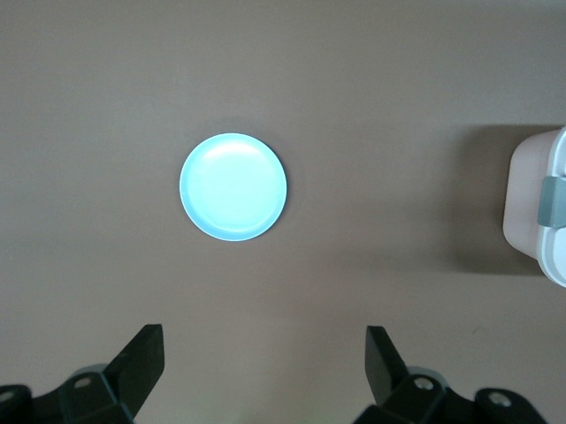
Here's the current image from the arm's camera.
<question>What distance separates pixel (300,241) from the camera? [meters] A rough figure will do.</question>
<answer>Roughly 0.62 m</answer>
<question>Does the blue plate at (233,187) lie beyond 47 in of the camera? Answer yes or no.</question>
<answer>No</answer>
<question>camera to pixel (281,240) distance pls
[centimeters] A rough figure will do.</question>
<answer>Roughly 62 cm</answer>
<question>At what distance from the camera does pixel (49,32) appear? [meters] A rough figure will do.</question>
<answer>Roughly 0.58 m</answer>
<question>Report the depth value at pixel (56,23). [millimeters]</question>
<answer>Roughly 579 mm</answer>
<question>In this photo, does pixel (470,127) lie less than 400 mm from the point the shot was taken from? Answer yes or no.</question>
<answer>No</answer>
